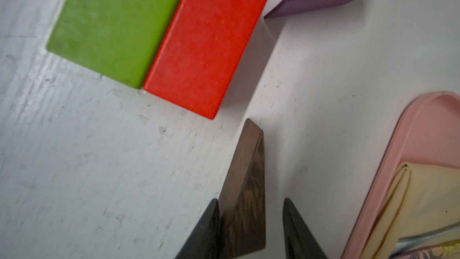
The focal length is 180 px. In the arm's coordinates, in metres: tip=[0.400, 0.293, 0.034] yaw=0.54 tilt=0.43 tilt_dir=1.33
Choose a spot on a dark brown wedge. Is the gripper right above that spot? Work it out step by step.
Dark brown wedge: at (243, 191)
Where the gripper would land: (252, 208)
Gap right in the image ≈ -0.007 m
Gap up in the image ≈ 0.016 m
Image right, in the arm's axes = (cos(yaw), sin(yaw)) = (cos(0.54), sin(0.54)) = (0.858, 0.514)
Image up, in the arm's axes = (-sin(yaw), cos(yaw)) = (-0.514, 0.858)
Move = gap right · image right + gap up · image up = -0.007 · (0.858, 0.514) + 0.016 · (-0.514, 0.858) = (-0.014, 0.010) m
Goal = tip + move = (0.400, 0.293) + (-0.014, 0.010) = (0.386, 0.303) m
Distance to move = √((-0.014)² + 0.010²) = 0.017 m
Lined up (within 0.02 m)? 0.017 < 0.02, so yes
